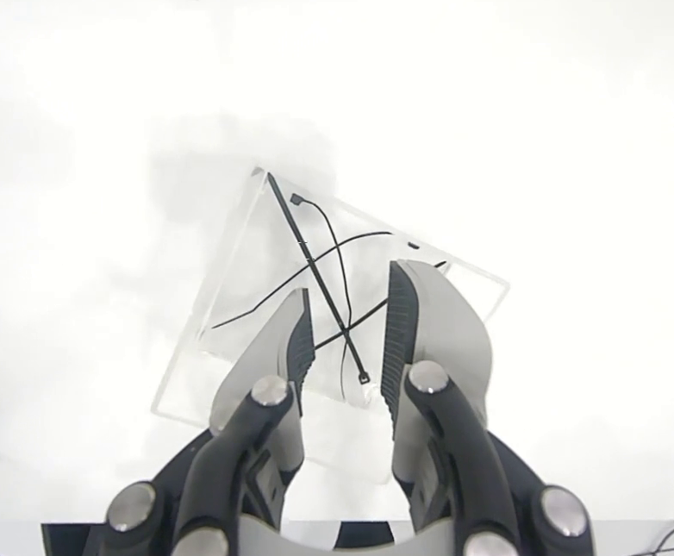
> Estimate depth: point <318, 137>.
around 0.15 m
> How far from the camera would you say point <301, 146> is?
around 0.15 m
> Quick one: point <630, 462> or point <279, 380>, which is farther out from the camera?
point <630, 462>
> What's the range from the camera to point <459, 29>?
around 0.14 m
